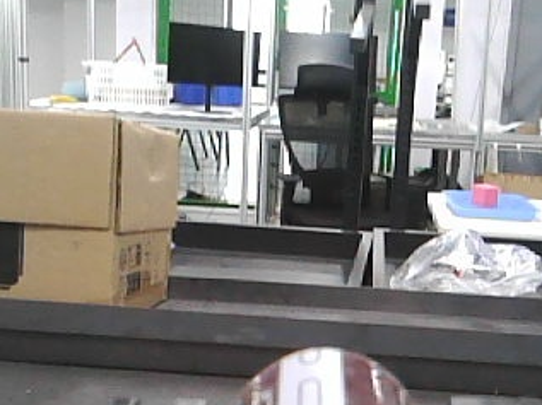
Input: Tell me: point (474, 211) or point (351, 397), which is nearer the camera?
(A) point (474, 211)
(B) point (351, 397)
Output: (B) point (351, 397)
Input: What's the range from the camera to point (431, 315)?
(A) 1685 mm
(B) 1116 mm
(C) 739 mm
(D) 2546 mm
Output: (B) 1116 mm
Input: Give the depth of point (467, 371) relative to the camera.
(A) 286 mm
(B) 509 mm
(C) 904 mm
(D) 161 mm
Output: (C) 904 mm
